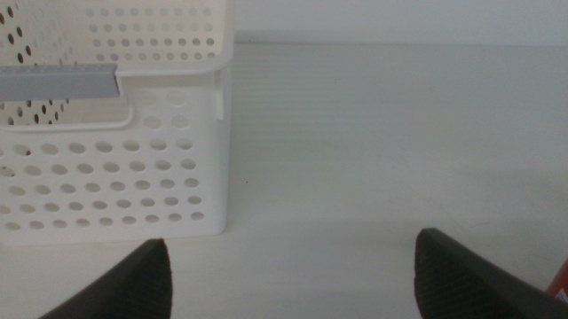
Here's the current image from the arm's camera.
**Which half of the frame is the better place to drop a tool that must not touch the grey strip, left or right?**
Right

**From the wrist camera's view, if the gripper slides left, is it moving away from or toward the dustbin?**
Toward

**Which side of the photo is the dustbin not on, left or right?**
Right

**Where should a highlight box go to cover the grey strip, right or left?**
Left

